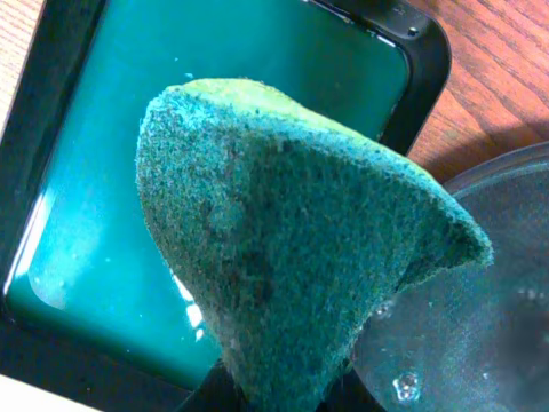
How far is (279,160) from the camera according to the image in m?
0.062

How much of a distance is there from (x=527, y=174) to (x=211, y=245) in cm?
23.7

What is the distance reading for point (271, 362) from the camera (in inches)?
2.49

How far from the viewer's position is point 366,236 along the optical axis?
0.209 feet

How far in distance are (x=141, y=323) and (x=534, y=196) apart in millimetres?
271

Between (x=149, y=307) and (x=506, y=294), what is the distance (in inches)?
9.46

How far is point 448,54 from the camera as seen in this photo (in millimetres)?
178

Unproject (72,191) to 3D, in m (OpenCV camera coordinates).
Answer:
(-0.125, -0.009, 0.230)

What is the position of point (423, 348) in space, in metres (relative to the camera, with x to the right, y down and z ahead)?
(0.103, 0.099, 0.254)

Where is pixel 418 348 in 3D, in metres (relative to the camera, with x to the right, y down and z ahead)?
(0.099, 0.099, 0.254)

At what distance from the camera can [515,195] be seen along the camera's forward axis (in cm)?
23.2

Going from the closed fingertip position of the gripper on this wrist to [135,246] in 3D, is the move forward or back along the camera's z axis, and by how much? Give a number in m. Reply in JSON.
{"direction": "forward", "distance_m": 0.144}

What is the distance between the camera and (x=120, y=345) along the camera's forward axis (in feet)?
0.830

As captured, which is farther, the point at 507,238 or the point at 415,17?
the point at 507,238

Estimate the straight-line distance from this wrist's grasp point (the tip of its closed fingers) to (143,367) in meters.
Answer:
0.201

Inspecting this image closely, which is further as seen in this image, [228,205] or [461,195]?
[461,195]

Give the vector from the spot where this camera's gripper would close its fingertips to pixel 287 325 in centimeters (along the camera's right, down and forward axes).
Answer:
(0.1, -1.4, -3.2)

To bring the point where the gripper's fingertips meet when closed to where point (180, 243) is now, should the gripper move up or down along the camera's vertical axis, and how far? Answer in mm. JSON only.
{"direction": "up", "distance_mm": 27}

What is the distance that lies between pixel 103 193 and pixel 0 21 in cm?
11.1

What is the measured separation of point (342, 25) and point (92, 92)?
0.150m

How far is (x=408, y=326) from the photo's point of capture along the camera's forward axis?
25.0 centimetres

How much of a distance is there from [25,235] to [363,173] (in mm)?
242

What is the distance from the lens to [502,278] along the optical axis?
24.4 centimetres

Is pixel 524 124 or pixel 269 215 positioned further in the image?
pixel 524 124

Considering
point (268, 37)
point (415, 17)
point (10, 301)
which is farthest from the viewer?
point (10, 301)

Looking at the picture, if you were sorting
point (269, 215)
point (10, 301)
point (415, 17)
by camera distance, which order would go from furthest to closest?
point (10, 301) → point (415, 17) → point (269, 215)

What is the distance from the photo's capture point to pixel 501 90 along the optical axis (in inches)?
8.80
